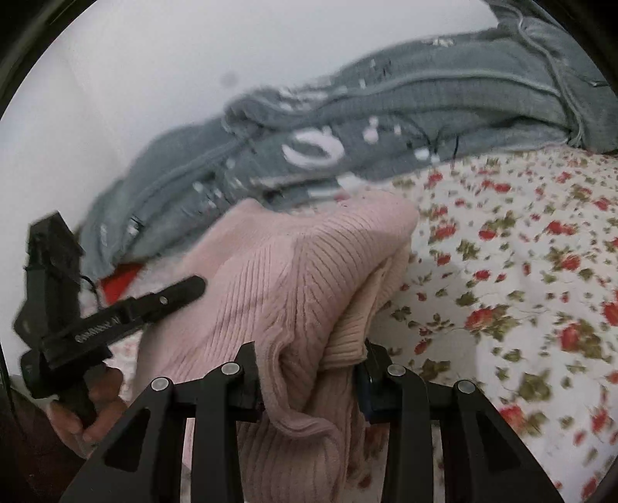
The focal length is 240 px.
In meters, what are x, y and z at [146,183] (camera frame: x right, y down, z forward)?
(-0.414, -0.196, 0.460)

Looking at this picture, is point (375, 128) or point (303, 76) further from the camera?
point (303, 76)

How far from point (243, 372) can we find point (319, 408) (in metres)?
0.03

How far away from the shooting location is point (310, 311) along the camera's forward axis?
0.09m

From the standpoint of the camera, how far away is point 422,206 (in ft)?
0.84

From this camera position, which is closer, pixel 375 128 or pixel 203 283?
pixel 203 283

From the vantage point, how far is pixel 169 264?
57.0 centimetres

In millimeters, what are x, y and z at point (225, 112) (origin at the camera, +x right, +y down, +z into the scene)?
(-180, -306, 392)

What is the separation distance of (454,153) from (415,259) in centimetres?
20.1

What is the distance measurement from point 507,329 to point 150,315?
0.790 ft

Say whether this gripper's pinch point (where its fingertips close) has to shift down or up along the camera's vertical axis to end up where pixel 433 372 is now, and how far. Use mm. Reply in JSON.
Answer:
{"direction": "down", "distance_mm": 31}

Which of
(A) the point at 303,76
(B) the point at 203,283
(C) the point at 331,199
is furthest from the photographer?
(A) the point at 303,76

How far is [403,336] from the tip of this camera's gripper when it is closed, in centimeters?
7.0

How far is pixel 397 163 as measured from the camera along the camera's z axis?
1.032 feet

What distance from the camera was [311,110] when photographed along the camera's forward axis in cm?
33.9

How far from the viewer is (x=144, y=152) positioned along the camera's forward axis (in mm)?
536

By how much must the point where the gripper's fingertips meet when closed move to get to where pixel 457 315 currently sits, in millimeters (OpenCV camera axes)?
(99, -1, 13)

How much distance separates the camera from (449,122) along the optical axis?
25.5 centimetres

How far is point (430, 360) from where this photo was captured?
13.1 centimetres

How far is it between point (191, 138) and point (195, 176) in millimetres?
130

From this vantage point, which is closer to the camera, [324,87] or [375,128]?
[375,128]

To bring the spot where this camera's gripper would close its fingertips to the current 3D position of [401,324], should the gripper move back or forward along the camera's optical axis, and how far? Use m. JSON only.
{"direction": "forward", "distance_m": 0.035}

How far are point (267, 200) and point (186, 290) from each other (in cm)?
31.5

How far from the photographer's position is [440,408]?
0.06m

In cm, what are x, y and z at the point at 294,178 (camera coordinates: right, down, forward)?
(-3.2, -14.0, 37.4)

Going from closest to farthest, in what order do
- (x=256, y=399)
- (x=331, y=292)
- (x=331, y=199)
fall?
(x=256, y=399) < (x=331, y=292) < (x=331, y=199)

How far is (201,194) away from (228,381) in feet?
1.55
